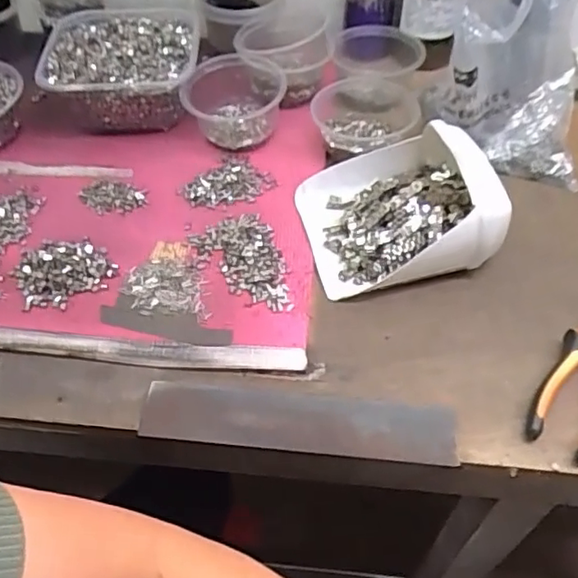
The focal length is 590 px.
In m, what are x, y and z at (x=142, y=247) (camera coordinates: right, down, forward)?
(-0.142, -0.040, 0.574)

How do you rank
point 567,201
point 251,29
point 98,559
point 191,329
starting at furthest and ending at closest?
point 251,29 > point 567,201 > point 191,329 > point 98,559

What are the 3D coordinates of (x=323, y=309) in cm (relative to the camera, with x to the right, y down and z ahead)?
(3.1, 1.8, 54.1)

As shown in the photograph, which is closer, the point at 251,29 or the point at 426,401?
the point at 426,401

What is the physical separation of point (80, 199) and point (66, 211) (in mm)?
19

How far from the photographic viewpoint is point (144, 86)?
2.057 ft

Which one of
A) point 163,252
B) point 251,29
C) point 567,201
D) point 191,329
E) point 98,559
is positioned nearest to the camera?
point 98,559

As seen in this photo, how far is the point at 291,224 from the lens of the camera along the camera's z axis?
0.602m

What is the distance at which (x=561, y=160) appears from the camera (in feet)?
2.101

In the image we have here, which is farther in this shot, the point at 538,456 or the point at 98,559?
the point at 538,456

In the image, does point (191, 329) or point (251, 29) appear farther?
point (251, 29)

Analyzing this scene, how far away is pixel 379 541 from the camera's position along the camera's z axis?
0.865m

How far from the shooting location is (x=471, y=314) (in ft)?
1.795

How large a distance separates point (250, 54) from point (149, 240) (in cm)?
24.4

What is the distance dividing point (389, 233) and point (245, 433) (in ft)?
0.743

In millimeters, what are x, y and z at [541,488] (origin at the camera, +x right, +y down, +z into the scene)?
(200, 158, 471)

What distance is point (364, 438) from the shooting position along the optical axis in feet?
1.500

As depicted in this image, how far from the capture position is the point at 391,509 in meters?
0.810

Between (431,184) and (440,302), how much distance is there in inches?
4.53

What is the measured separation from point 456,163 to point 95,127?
402 mm

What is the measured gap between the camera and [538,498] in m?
0.494

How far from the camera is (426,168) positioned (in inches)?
23.49

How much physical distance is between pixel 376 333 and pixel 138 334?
208 millimetres
